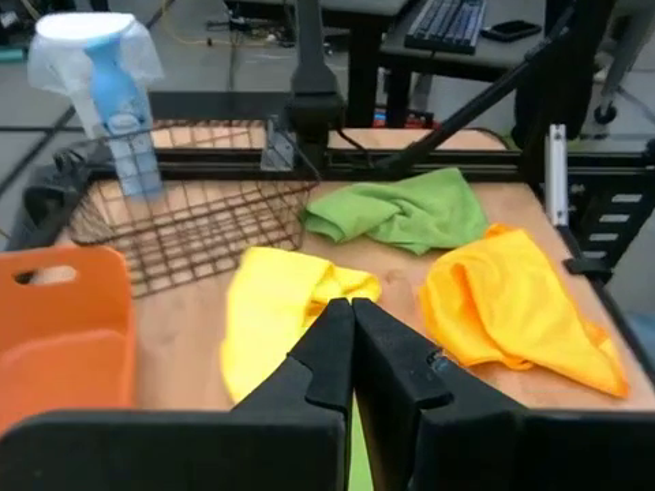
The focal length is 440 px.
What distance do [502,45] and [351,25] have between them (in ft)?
1.19

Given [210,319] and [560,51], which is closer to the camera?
[210,319]

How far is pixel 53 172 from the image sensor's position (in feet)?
2.32

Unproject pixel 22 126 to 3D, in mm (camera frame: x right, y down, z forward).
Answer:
(-2062, -808, 2886)

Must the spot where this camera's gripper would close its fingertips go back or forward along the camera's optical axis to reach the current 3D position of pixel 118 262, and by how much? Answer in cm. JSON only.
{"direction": "forward", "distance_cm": 32.4}

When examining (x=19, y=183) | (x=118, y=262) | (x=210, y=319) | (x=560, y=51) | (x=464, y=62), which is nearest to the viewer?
(x=118, y=262)

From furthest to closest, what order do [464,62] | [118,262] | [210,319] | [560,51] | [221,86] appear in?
1. [221,86]
2. [464,62]
3. [560,51]
4. [210,319]
5. [118,262]

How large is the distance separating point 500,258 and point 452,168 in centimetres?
21.4

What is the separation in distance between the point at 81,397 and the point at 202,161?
1.451 ft

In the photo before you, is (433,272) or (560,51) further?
(560,51)

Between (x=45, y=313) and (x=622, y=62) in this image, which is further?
(x=622, y=62)

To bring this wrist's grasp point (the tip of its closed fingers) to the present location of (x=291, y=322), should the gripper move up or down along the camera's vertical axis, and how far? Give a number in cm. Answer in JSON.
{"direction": "down", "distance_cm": 6.4}

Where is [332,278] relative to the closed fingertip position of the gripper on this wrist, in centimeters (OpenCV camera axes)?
(0.0, 2.1, 44.2)

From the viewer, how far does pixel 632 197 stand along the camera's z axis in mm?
773

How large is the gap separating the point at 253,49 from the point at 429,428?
433.1cm

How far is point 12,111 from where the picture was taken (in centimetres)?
303.5

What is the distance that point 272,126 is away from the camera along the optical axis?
807mm

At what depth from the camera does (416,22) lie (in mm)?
1096

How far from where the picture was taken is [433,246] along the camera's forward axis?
61.7cm

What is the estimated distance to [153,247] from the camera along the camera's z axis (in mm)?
618

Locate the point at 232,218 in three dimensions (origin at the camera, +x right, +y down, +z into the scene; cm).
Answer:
(-14.5, -4.1, 67.0)

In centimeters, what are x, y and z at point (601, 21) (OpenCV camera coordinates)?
(35.6, -29.3, 58.9)

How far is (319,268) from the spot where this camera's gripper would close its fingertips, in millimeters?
437

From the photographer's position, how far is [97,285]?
0.46m

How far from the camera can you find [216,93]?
3229mm

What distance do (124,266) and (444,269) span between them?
0.35m

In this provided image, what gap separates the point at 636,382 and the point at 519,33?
926mm
